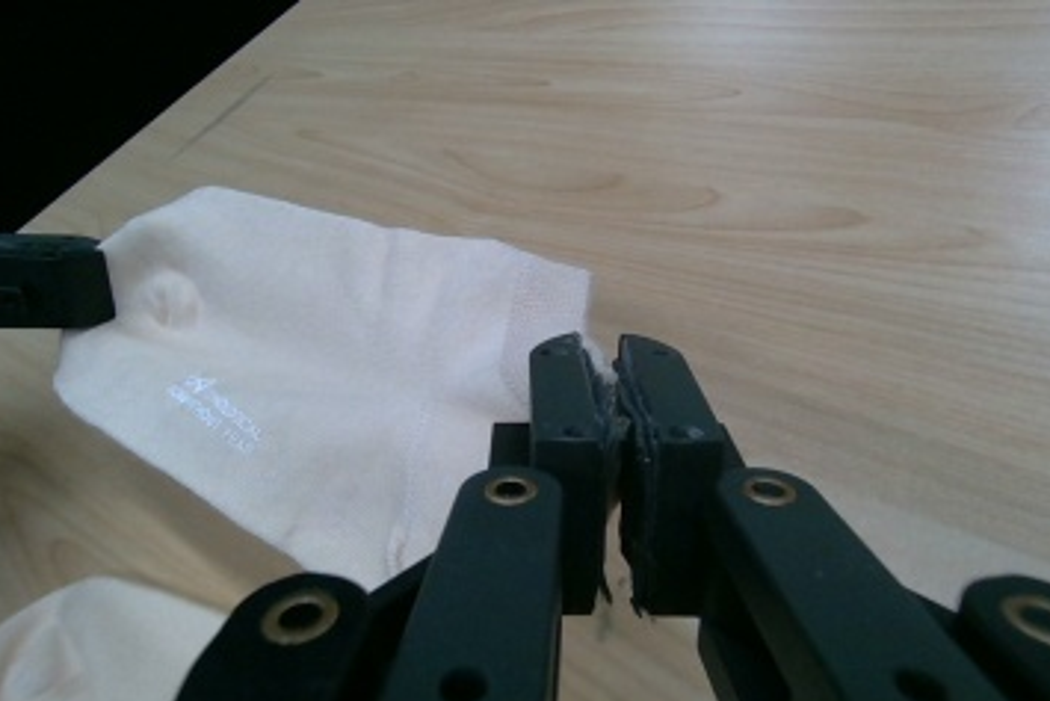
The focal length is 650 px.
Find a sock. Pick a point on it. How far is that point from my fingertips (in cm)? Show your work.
Where the fingertips would meet: pixel (599, 391), depth: about 11.2 cm
Sock: pixel (303, 365), depth: about 16.8 cm
Ahead = object depth - fingertip depth = 16.8 - 11.2 = 5.6 cm
Right of the fingertips: about -7.3 cm
Down from the fingertips: about -0.4 cm
Total distance = sqrt(ahead^2 + right^2 + down^2) = sqrt(5.6^2 + (-7.3)^2 + (-0.4)^2) = 9.2 cm
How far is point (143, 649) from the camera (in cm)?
19.1
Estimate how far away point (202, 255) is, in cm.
18.4
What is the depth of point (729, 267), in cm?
21.4
